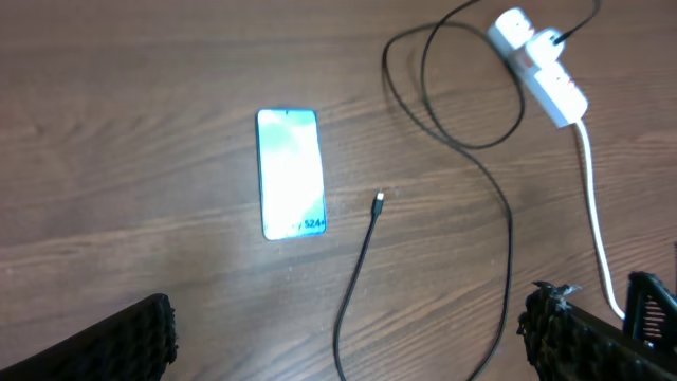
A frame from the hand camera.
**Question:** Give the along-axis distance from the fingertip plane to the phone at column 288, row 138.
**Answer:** 33.9cm

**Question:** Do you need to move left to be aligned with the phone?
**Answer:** yes

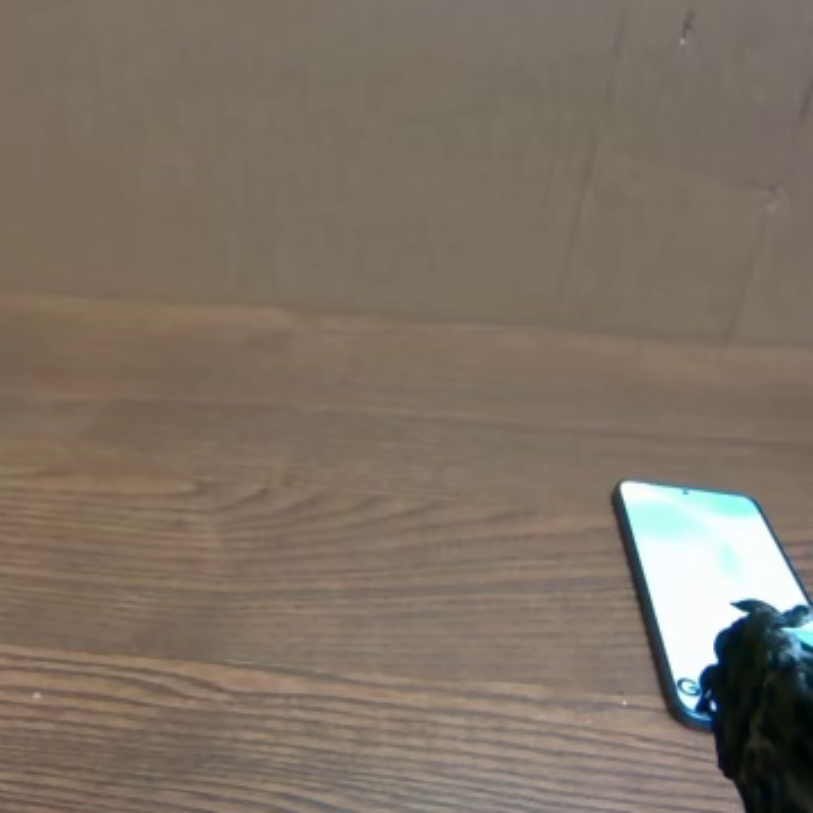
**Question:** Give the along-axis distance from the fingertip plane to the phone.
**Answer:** 21.7cm

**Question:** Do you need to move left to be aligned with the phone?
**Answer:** no

